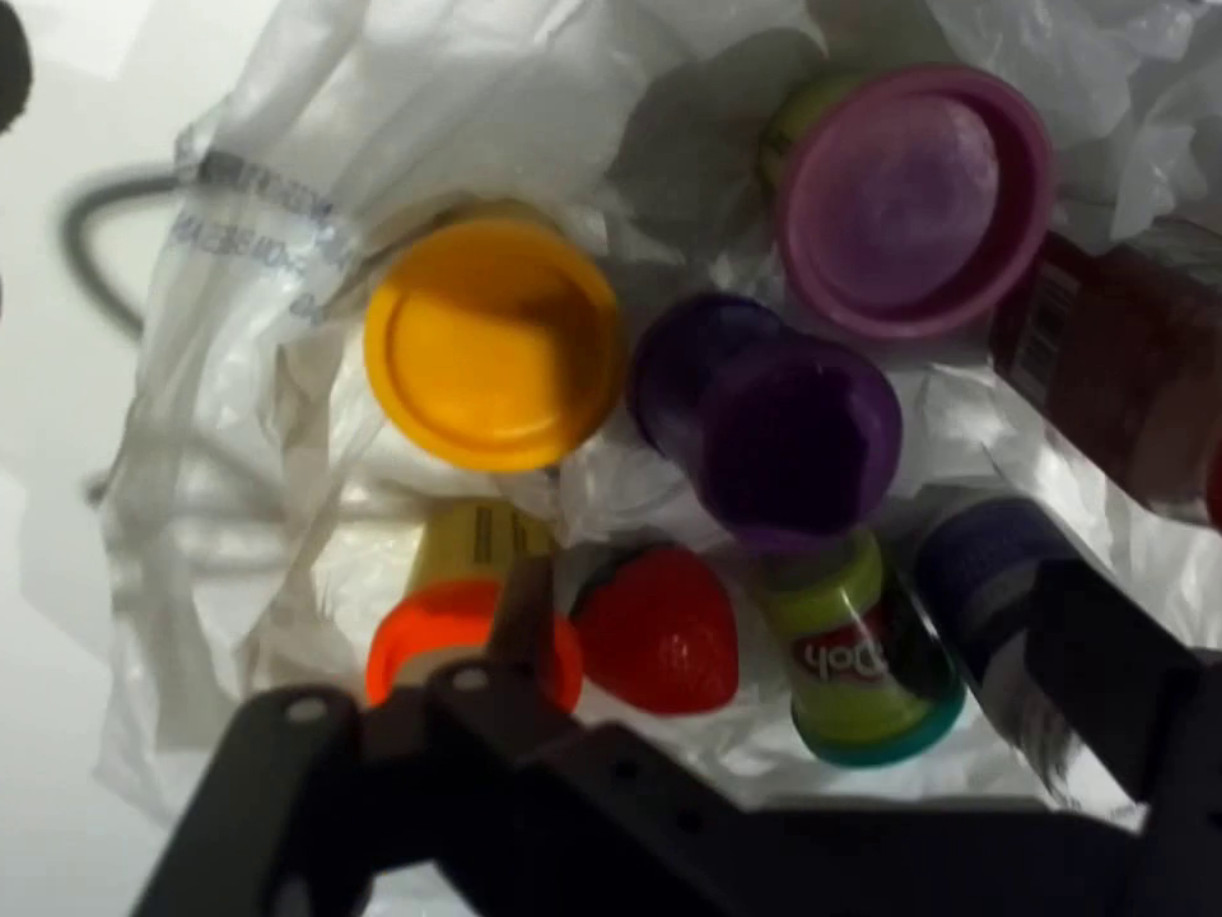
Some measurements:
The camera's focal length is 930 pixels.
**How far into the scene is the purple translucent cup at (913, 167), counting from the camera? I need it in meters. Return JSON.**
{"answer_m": 0.173}

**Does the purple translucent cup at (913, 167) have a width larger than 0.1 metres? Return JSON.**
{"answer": false}

